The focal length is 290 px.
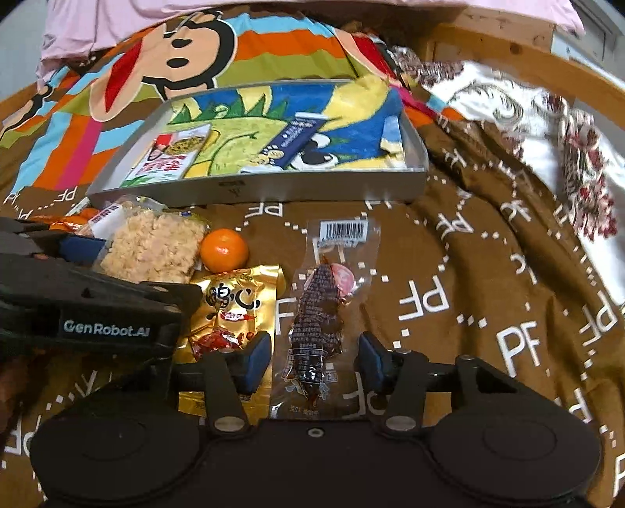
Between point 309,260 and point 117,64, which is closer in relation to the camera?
point 309,260

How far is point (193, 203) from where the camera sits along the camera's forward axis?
0.832ft

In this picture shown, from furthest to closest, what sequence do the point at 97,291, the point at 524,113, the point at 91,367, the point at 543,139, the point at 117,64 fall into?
the point at 117,64 → the point at 524,113 → the point at 543,139 → the point at 91,367 → the point at 97,291

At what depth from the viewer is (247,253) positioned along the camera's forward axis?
0.667 ft

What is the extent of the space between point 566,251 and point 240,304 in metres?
0.24

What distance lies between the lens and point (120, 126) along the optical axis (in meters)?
0.35

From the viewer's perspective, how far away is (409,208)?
0.784ft

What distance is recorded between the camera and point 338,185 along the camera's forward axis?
0.780ft

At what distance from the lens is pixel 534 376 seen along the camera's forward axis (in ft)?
0.37

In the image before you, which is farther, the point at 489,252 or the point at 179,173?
the point at 179,173

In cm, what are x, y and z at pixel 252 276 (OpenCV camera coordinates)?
(-4.1, 0.5, 19.0)

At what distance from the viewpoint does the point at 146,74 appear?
39.2 cm

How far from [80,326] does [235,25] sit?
0.67 meters

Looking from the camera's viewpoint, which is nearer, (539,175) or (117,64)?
(539,175)

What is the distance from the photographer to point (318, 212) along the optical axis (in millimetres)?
241

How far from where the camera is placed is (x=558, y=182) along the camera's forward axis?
0.20 m

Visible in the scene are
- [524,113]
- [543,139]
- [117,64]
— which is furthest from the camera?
[117,64]

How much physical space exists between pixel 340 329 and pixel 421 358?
0.208 feet

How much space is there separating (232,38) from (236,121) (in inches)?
11.01

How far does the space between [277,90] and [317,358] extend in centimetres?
40.9

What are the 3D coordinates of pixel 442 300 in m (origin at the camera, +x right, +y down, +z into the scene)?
(0.079, 0.019, 0.171)

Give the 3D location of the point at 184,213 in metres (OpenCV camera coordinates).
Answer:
(-0.122, -0.052, 0.248)

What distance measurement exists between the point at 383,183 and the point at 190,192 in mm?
170
